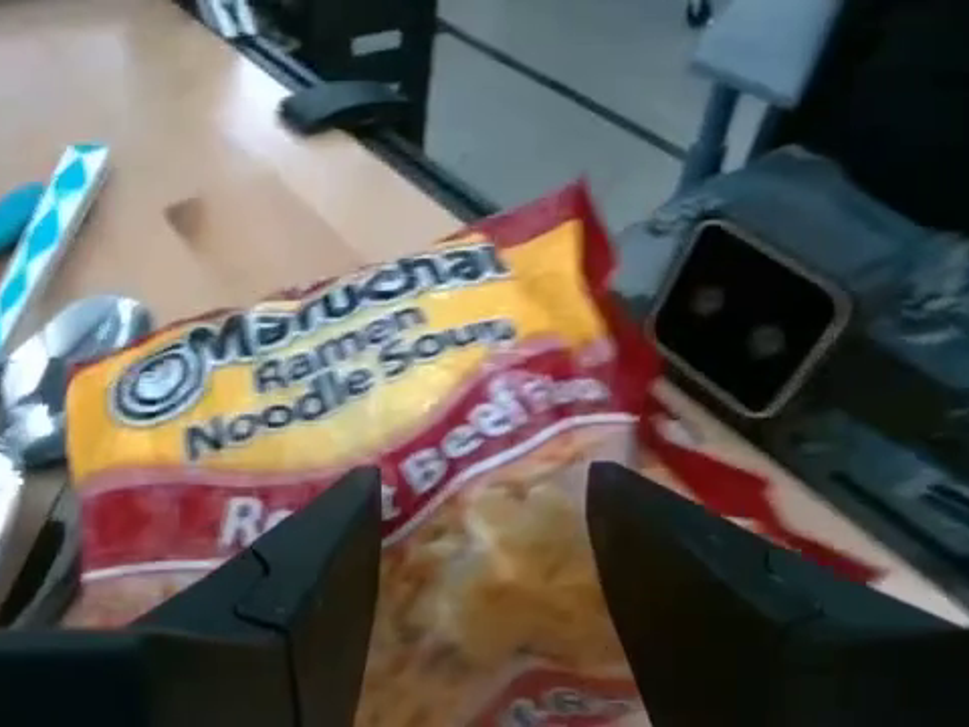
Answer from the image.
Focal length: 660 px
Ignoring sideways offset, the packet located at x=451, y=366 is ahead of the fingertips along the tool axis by 2 centimetres.
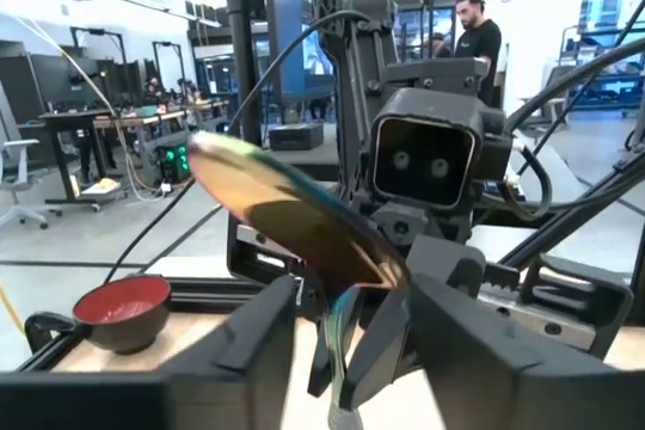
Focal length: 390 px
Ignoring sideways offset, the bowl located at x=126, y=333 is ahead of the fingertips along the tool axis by 28 centimetres.
